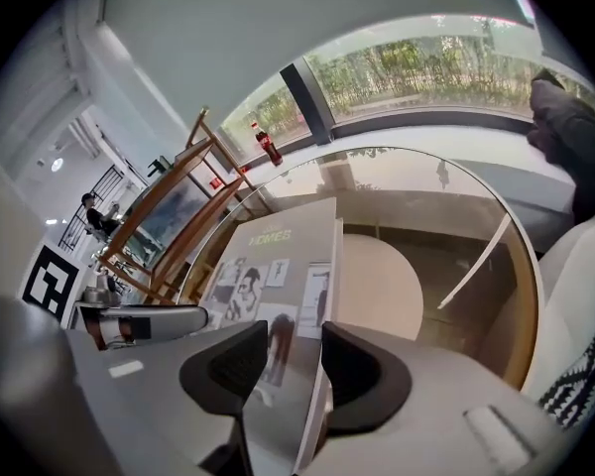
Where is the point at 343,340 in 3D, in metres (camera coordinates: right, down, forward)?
(0.024, 0.052, 0.066)

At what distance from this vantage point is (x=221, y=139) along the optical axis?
40.97 inches

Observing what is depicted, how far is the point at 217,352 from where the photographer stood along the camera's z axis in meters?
0.050

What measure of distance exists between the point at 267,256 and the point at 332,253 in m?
0.061

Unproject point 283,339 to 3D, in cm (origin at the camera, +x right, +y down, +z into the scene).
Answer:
(-1.0, 7.5, 9.8)

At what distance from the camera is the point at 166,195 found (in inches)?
33.87

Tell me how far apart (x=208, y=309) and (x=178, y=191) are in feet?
3.881

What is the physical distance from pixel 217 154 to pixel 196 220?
69.9 cm

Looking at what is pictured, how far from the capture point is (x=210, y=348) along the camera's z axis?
0.169 feet

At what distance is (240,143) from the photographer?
3.332ft

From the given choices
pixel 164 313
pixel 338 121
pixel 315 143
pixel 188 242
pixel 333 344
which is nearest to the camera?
pixel 333 344

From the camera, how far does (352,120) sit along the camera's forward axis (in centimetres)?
55.3

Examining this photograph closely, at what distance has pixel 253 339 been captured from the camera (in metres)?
0.074

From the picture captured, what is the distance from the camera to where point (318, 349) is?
0.287ft

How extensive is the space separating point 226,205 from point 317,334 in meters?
0.668

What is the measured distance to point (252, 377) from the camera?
68 millimetres

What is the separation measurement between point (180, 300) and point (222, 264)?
24.5cm

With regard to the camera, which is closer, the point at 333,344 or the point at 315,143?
the point at 333,344

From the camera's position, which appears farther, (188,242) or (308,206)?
(188,242)

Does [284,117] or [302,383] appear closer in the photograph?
[302,383]

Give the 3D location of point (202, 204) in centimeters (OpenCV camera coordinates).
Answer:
(-74.7, -27.1, 106.7)

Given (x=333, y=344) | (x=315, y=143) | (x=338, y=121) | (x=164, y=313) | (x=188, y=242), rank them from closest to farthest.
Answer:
(x=333, y=344), (x=164, y=313), (x=188, y=242), (x=338, y=121), (x=315, y=143)

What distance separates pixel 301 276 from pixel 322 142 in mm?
708
